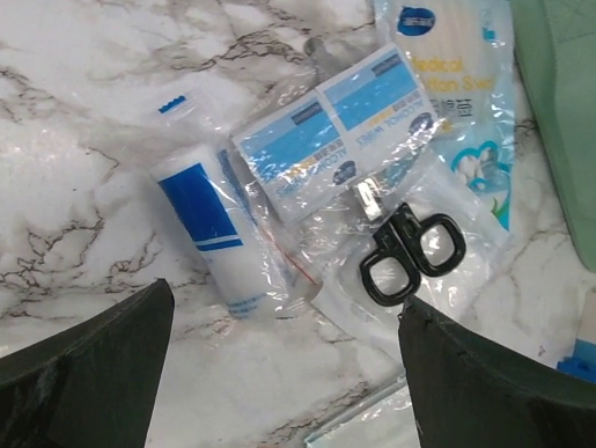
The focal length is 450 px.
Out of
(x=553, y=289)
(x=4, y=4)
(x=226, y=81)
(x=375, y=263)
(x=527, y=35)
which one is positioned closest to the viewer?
(x=4, y=4)

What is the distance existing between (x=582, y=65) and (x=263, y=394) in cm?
25.3

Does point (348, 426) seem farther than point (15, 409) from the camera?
Yes

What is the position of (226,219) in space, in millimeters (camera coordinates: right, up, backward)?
(-31, 2, -198)

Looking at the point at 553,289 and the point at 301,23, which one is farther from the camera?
the point at 553,289

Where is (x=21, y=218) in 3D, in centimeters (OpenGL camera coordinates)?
(-11.8, 0.2, -19.1)

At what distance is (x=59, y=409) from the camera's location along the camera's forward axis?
86mm

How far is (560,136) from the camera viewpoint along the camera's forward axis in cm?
28.4

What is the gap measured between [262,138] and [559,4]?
18.5 cm

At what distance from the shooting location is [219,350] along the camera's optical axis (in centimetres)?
23.1

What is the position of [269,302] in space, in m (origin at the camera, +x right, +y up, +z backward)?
(-0.013, -0.037, -0.209)

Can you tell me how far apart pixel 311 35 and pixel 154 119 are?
94mm

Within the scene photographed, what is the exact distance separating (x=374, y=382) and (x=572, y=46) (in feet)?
0.737

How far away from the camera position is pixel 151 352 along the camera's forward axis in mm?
140

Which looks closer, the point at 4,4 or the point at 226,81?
the point at 4,4

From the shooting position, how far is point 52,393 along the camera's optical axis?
0.084m

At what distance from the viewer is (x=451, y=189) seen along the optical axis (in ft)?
0.860

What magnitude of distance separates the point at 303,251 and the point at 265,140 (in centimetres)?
6.3

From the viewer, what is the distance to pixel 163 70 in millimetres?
211

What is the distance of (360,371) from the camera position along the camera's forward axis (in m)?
0.268

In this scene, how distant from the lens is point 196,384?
0.227 metres

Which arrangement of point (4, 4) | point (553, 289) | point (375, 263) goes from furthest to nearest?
point (553, 289), point (375, 263), point (4, 4)

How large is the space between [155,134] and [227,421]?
0.151 metres
